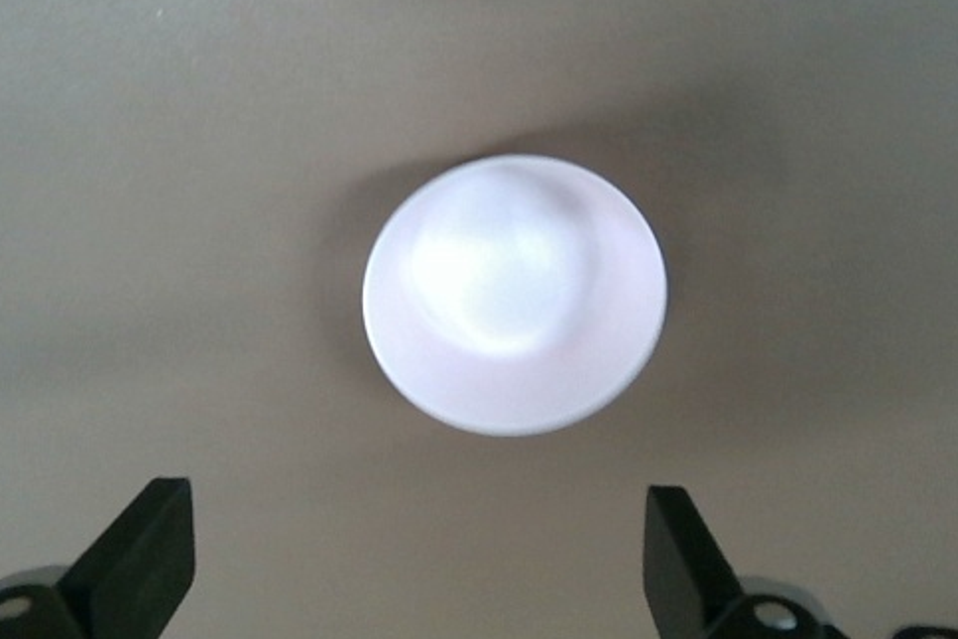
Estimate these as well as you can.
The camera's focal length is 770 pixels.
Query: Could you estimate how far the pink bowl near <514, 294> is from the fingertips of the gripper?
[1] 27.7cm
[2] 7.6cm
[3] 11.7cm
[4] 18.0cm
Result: [4]
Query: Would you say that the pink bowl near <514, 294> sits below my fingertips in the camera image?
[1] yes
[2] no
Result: [2]
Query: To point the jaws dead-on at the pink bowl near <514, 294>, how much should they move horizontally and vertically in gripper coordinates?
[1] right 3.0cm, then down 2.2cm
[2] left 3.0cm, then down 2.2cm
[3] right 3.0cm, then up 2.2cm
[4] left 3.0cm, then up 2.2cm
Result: [3]
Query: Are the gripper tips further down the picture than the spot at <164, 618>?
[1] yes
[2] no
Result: [2]
